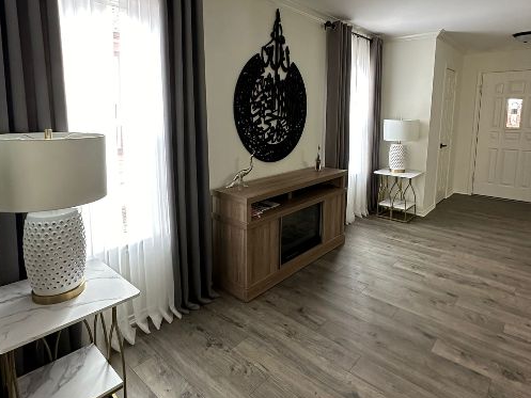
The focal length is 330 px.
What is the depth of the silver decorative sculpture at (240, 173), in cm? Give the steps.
Opposite edges: (253, 157), (228, 188)
Actual size ≈ 33.7 cm
Size in pixels = √((253 − 228)² + (188 − 157)²) = 40 px
Depth = focal length × actual size ÷ size in pixels = 330 × 33.7 ÷ 40 = 278.0 cm
